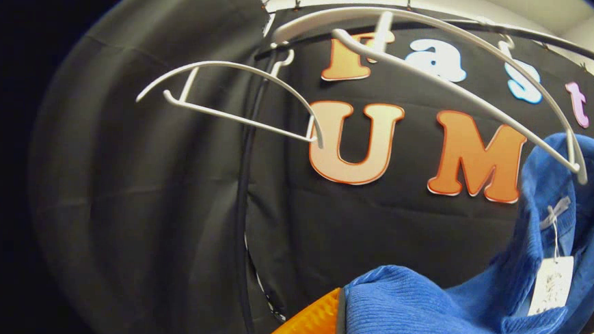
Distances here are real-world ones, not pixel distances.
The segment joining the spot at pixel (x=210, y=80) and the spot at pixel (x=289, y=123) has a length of 353 millimetres.
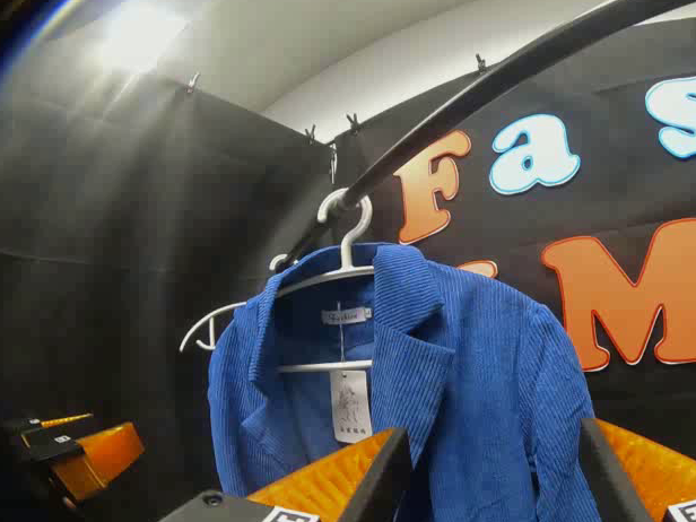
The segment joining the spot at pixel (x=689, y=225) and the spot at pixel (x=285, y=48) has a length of 2640 millimetres.
